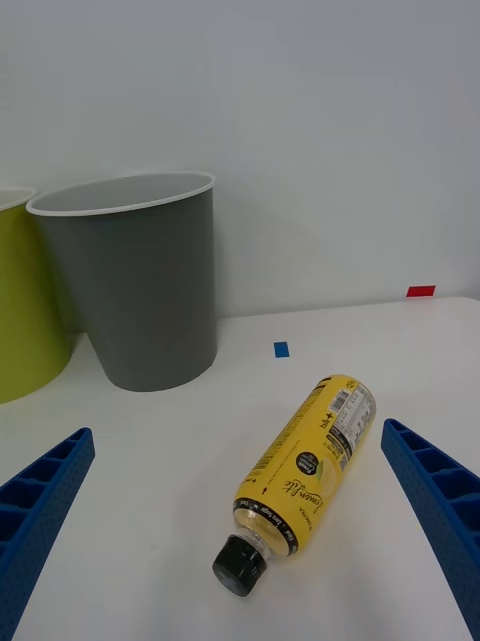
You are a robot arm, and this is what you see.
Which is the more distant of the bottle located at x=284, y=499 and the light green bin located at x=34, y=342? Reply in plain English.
As for the bottle located at x=284, y=499 and the light green bin located at x=34, y=342, the farther away is the light green bin.
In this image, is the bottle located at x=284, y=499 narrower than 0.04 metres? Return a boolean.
false
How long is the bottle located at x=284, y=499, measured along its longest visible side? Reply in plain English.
From one end to the other, the bottle located at x=284, y=499 is roughly 20.7 centimetres.
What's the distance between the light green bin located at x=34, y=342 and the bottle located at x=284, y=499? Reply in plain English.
The actual distance between the light green bin located at x=34, y=342 and the bottle located at x=284, y=499 is close to 37.0 centimetres.
